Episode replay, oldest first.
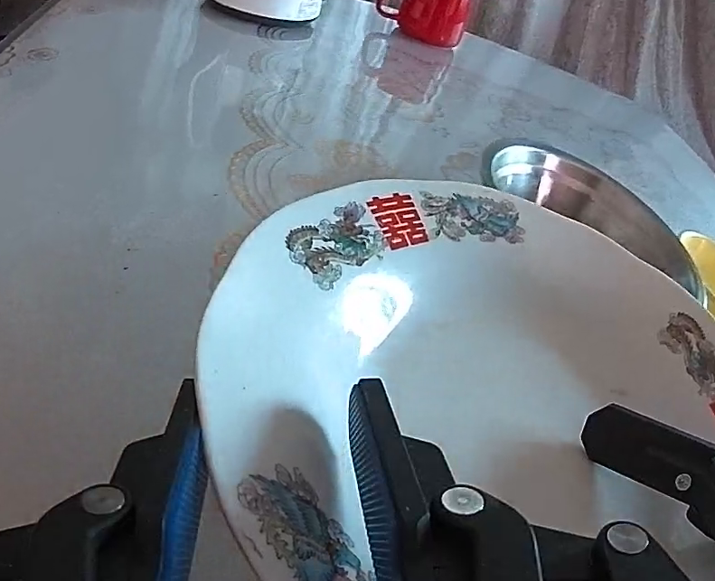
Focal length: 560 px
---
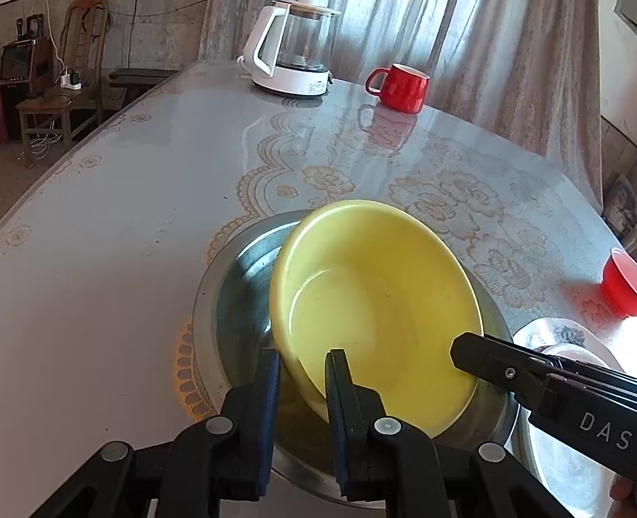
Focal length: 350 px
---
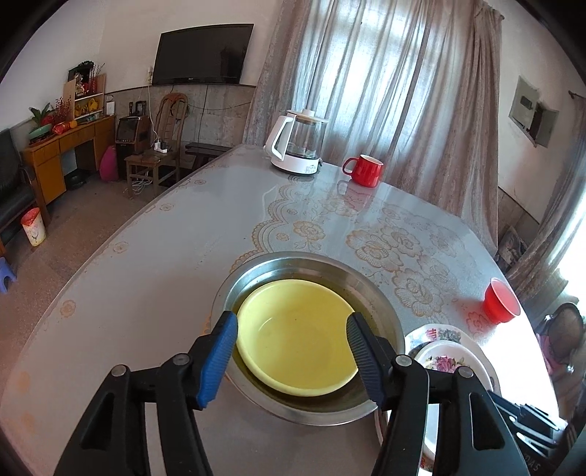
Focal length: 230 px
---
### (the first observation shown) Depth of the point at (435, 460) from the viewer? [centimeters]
9.5 centimeters

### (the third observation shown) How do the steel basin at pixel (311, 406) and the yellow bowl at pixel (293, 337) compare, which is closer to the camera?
The steel basin

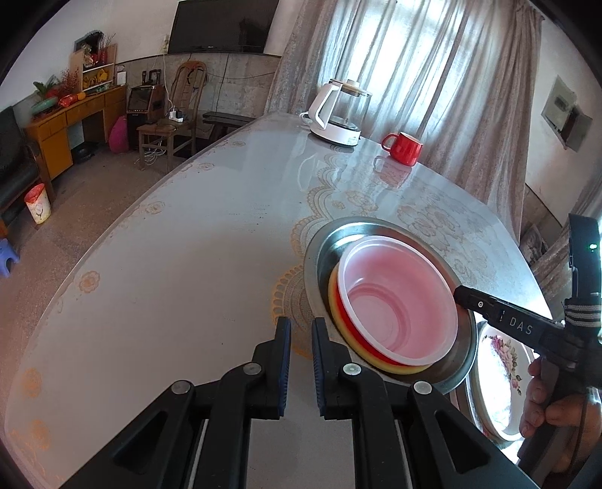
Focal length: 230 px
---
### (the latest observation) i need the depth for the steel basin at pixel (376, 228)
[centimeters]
22.0 centimeters

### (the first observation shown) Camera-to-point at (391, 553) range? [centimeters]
7.7 centimeters

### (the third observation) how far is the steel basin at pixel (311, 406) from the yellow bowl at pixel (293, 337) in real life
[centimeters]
8.4 centimeters

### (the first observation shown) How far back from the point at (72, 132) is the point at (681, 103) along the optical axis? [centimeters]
142.8 centimeters

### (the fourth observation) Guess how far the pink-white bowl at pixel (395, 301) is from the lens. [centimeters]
20.9 centimeters

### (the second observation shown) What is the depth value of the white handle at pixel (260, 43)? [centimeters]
43.6 centimeters

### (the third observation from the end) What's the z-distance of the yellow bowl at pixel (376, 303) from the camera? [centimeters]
19.4 centimeters

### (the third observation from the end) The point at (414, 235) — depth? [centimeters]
18.7 centimeters

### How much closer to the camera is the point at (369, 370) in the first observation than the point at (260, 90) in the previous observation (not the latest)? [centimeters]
125.4 centimeters

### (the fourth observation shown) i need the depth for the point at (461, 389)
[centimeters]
13.4 centimeters

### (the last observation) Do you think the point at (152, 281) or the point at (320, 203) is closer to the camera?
The point at (152, 281)

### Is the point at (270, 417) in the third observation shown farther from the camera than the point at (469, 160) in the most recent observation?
No

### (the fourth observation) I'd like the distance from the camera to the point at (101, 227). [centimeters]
104.7 centimeters

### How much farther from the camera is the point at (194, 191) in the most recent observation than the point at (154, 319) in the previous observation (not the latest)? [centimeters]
7.3 centimeters

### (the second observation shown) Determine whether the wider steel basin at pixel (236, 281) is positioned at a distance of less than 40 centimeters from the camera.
Yes

